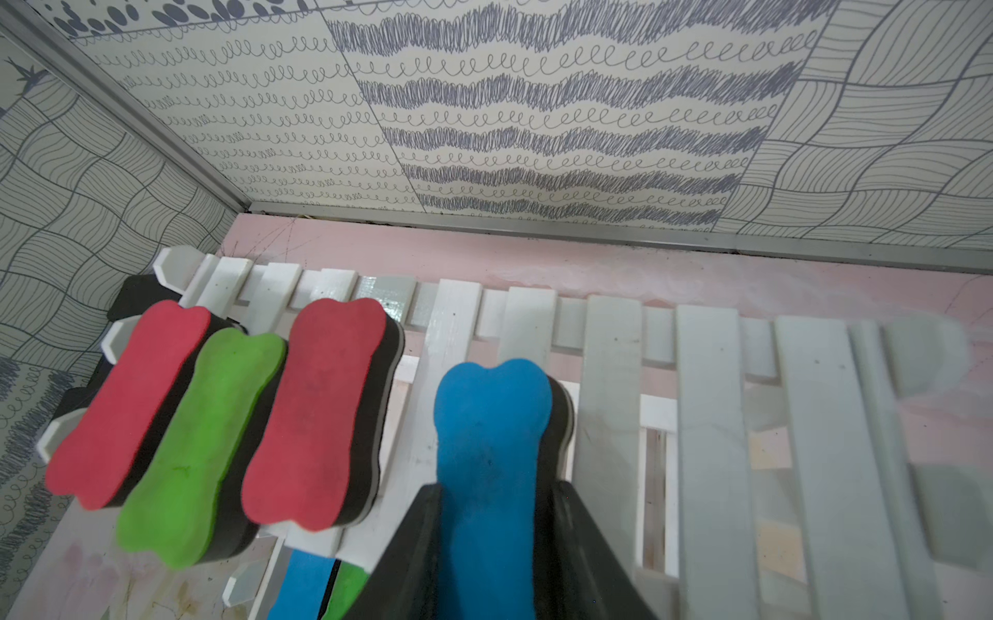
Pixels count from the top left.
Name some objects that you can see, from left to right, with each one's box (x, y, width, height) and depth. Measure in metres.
- red sponge: [46, 301, 170, 209]; 0.124 m
- green sponge: [117, 329, 169, 241]; 0.108 m
- red sponge: [242, 299, 161, 232]; 0.108 m
- green sponge: [321, 561, 48, 59]; 0.224 m

